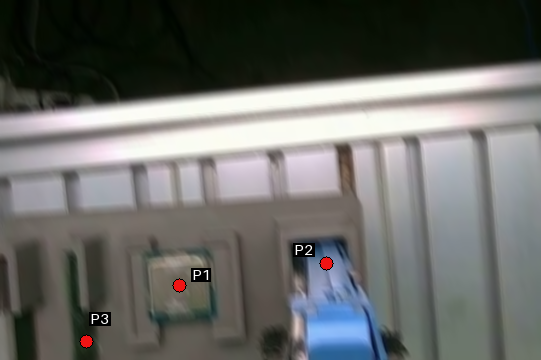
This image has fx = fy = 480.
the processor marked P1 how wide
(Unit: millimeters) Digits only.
36
